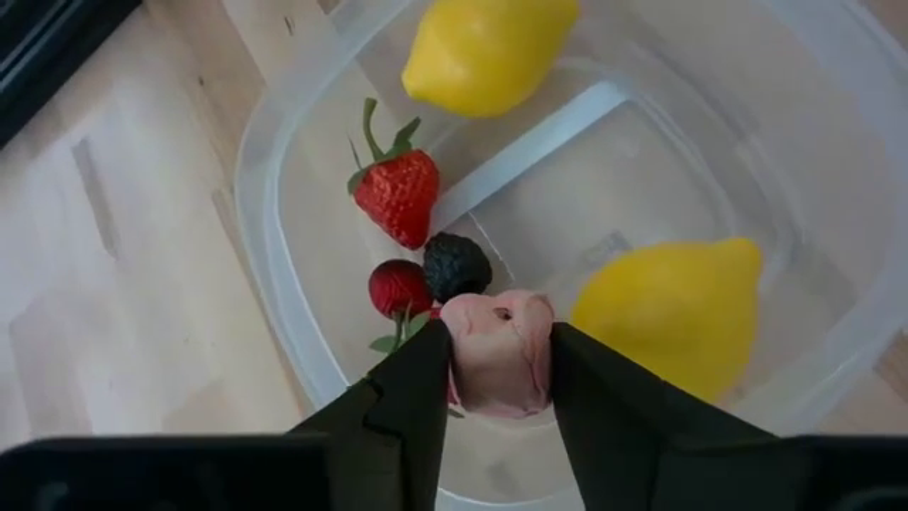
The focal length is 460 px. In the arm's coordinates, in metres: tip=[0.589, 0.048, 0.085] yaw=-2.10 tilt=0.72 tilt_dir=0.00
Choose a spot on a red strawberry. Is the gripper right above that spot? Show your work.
Red strawberry: at (397, 192)
Spot straight below the gripper: (500, 340)
Gap right in the image ≈ -0.044 m
Gap up in the image ≈ 0.055 m
Image right, in the arm's axes = (cos(yaw), sin(yaw)) = (cos(-2.10), sin(-2.10)) = (-0.505, -0.863)
Image up, in the arm's axes = (-sin(yaw), cos(yaw)) = (0.863, -0.505)
Move = gap right · image right + gap up · image up = -0.044 · (-0.505, -0.863) + 0.055 · (0.863, -0.505) = (0.070, 0.010) m
New position = tip + move = (0.589, 0.048) + (0.070, 0.010) = (0.659, 0.058) m
Distance to move = √(0.070² + 0.010²) = 0.071 m
Lined up (within 0.02 m)? 0.071 ≥ 0.02, so no
